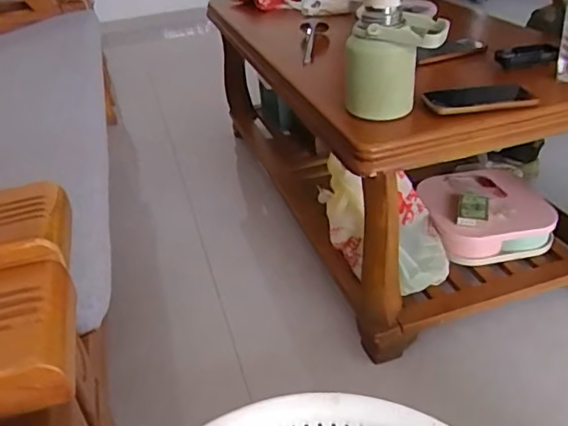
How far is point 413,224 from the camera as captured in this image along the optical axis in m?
1.057

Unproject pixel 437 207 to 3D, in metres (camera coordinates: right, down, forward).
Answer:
(0.311, -0.010, 1.086)

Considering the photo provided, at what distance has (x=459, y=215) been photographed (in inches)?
41.54

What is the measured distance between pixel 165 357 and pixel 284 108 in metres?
0.778

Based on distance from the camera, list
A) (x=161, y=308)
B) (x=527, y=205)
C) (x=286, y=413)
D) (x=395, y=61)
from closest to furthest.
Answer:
(x=286, y=413), (x=395, y=61), (x=527, y=205), (x=161, y=308)

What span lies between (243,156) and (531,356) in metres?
1.066

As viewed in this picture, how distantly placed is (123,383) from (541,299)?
2.940ft

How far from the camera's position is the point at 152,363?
3.827 feet

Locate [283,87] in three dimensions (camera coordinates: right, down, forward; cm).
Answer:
(-0.1, -23.7, 101.3)

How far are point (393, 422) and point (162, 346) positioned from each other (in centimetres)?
94.6

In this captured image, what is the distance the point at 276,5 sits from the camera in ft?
4.790

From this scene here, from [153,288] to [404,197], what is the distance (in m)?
0.602

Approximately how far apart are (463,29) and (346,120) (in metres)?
0.429

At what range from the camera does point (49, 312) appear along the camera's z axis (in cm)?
35.1

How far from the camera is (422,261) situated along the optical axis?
97.7 centimetres

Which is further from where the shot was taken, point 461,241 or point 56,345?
point 461,241

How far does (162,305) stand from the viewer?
1213mm

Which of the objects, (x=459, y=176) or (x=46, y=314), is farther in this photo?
(x=459, y=176)

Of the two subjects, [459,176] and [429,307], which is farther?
[459,176]

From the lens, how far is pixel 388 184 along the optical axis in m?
0.773

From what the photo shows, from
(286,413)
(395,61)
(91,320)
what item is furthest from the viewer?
(395,61)

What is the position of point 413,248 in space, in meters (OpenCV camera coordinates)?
(0.248, 0.069, 1.025)

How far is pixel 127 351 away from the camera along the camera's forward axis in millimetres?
1176
